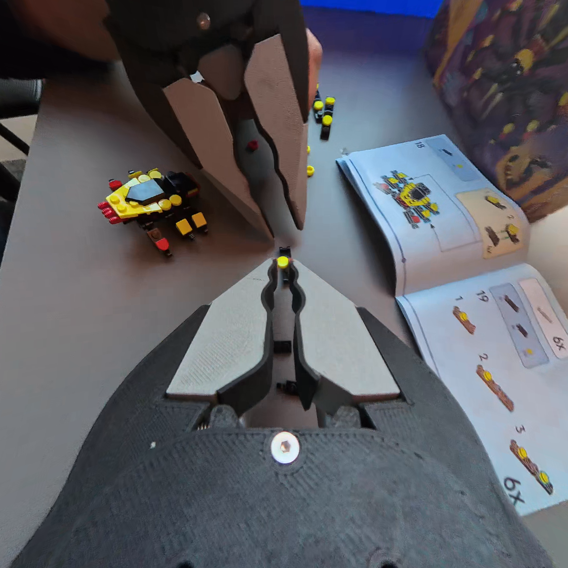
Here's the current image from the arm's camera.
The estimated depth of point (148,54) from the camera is 119 millimeters.
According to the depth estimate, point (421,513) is 41 millimeters from the camera.
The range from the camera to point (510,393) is 150 millimeters.
